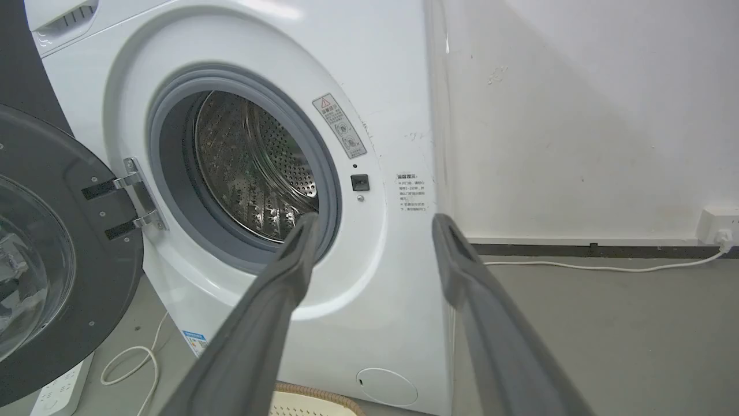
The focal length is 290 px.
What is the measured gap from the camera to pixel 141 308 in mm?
966

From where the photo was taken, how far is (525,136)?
739mm

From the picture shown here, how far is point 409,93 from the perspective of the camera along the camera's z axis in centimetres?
28.1

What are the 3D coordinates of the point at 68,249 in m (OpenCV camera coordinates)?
(-0.470, 0.072, 0.424)

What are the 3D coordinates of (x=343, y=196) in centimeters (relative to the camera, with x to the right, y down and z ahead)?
(-3.2, -1.0, 37.9)

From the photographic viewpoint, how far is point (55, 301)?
426mm

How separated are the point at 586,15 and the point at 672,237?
0.632m

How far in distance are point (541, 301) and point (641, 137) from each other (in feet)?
1.564

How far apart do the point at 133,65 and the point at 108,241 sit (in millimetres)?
286

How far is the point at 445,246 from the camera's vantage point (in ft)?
0.306

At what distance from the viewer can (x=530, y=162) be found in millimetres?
764

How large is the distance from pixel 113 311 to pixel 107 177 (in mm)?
234

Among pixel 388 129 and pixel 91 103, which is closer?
pixel 388 129

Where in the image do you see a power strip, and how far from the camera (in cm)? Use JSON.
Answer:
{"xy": [61, 392], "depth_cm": 65.8}

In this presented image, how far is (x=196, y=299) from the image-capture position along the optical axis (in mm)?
565

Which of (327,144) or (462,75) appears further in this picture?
(462,75)

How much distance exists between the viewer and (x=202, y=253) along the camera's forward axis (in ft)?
1.734

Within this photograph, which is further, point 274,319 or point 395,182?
point 395,182
